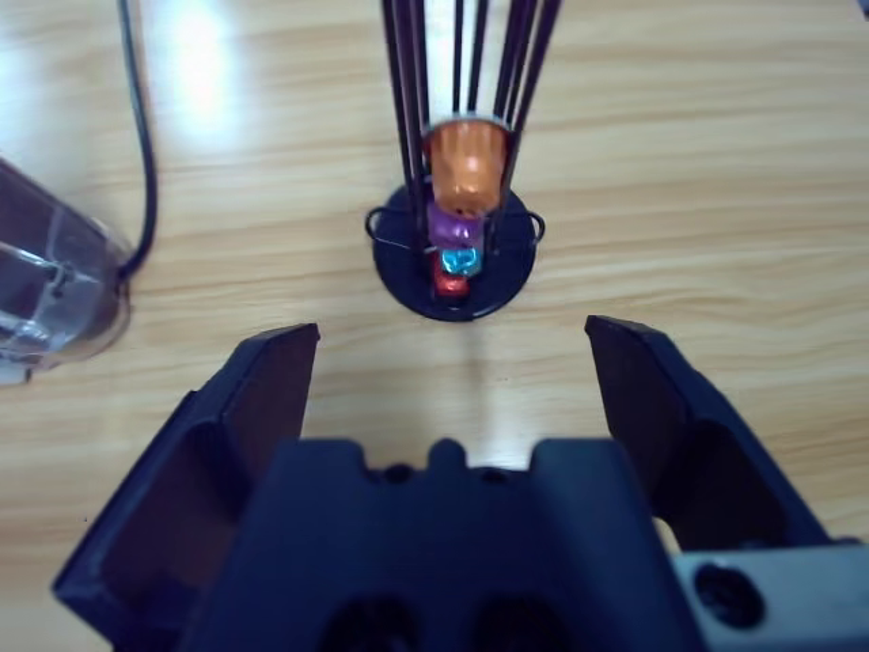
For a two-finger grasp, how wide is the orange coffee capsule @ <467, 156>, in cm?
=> 2.6
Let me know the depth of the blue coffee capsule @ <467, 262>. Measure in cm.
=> 20.7
